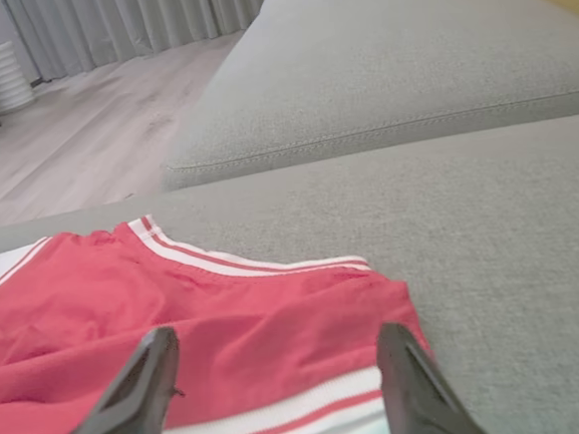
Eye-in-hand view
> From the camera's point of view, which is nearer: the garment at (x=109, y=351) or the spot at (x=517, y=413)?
spot at (x=517, y=413)
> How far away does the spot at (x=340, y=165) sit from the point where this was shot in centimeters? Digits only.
36.7
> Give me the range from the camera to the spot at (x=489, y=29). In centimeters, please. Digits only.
64.1
